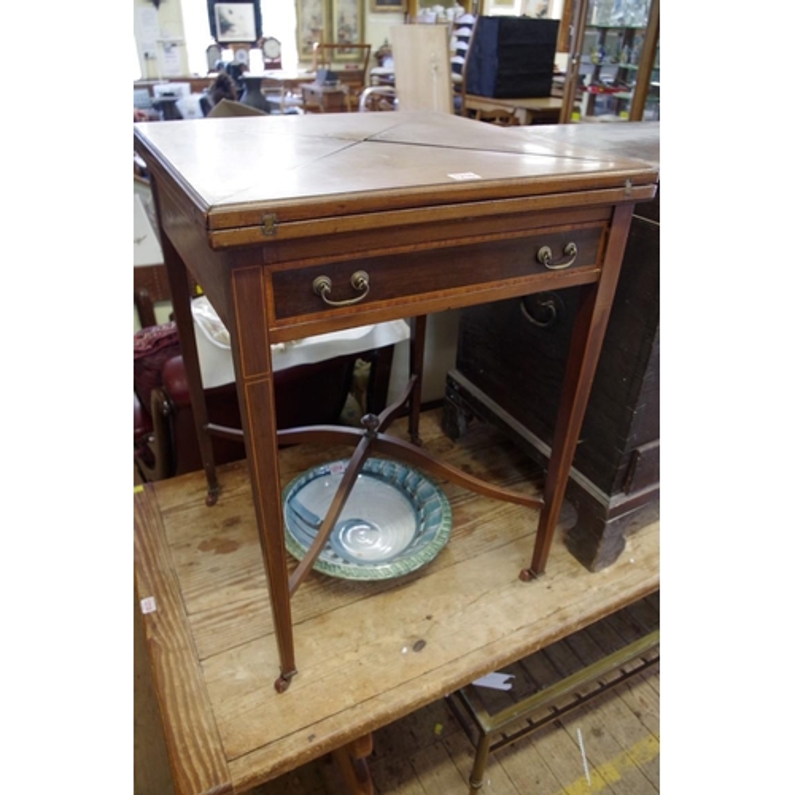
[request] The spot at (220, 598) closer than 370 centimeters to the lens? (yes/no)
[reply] Yes
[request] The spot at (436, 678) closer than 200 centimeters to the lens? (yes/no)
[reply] Yes
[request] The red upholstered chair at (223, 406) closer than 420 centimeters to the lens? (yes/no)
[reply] Yes
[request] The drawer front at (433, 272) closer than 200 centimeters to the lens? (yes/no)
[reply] Yes
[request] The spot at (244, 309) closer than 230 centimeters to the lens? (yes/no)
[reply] Yes
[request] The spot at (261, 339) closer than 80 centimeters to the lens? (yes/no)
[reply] No
